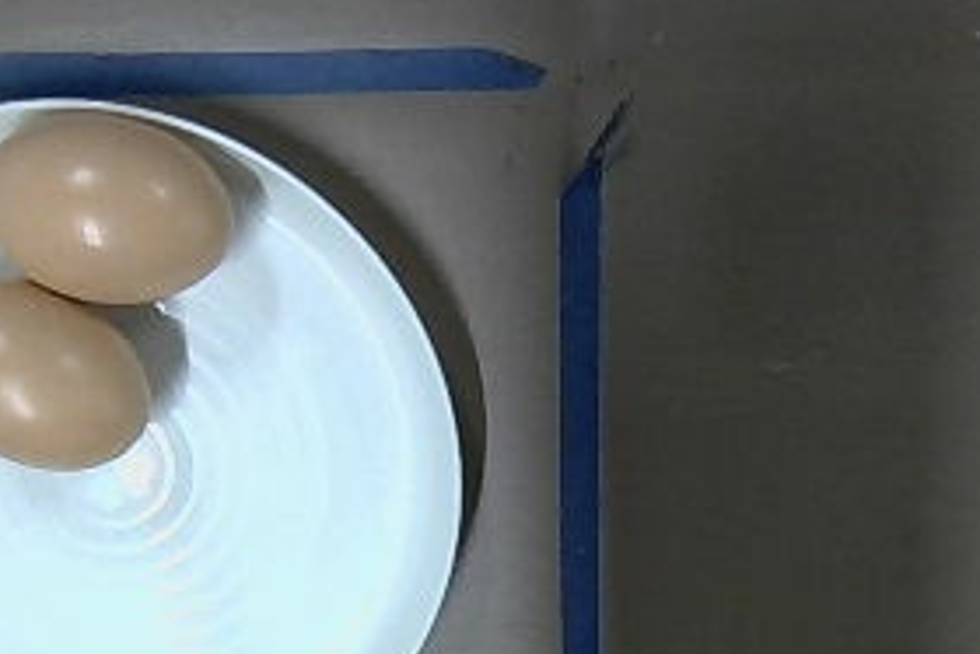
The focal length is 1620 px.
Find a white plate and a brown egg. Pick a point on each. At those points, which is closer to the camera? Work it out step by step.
White plate: at (152, 631), depth ≈ 43.0 cm
Brown egg: at (103, 208), depth ≈ 36.5 cm
Compare the depths: 36.5 < 43.0
Answer: brown egg
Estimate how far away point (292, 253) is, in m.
0.40
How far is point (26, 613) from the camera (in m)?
0.43
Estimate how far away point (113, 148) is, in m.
0.37
